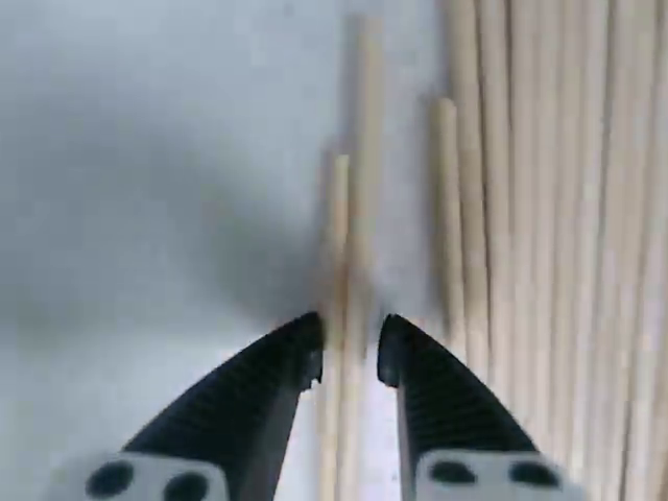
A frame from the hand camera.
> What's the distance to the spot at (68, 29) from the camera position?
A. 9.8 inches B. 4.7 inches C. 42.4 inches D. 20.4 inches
B
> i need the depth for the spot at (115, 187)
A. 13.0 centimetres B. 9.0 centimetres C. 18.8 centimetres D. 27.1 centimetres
A
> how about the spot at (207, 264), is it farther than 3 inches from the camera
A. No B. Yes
B
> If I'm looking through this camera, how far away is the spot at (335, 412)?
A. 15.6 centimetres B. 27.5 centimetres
A
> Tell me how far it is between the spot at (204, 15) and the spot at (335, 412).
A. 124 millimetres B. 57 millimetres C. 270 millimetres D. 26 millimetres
A
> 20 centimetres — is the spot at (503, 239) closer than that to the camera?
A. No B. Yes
B
